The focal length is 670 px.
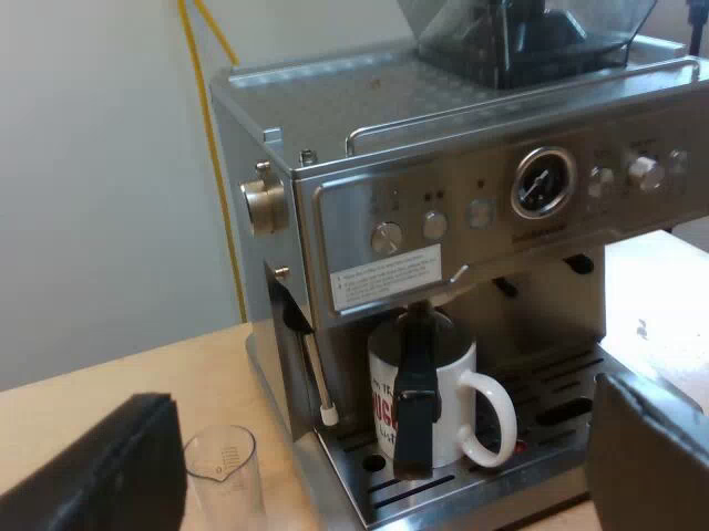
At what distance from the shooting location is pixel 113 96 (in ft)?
2.975

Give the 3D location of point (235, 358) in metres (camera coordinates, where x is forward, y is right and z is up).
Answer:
(0.742, -0.141, -0.085)

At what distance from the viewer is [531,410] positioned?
21.93 inches

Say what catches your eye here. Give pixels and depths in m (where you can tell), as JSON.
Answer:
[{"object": "drip tray", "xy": [554, 382], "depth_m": 0.585}, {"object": "bean hopper", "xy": [521, 33], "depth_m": 0.429}, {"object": "espresso machine", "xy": [465, 209], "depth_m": 0.388}, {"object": "white mug", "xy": [444, 404]}, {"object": "measuring glass", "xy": [222, 470]}, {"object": "desk", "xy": [133, 371], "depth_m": 0.737}]

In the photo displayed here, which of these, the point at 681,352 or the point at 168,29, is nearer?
the point at 681,352

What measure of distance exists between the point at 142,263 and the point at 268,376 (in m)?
0.507

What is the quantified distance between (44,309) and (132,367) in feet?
1.098

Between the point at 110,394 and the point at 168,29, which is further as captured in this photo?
the point at 168,29

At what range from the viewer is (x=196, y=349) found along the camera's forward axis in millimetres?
764

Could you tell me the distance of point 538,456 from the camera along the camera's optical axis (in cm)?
51.4

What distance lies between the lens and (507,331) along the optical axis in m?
0.591

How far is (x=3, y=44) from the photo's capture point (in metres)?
0.823

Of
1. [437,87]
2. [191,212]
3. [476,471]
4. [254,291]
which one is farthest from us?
[191,212]

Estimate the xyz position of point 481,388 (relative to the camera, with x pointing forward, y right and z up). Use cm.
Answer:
(46.3, 8.1, -7.3)

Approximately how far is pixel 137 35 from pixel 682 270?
29.79 inches

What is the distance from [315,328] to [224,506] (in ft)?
0.519

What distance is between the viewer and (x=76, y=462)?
90 millimetres

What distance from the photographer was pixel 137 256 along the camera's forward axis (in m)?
1.019
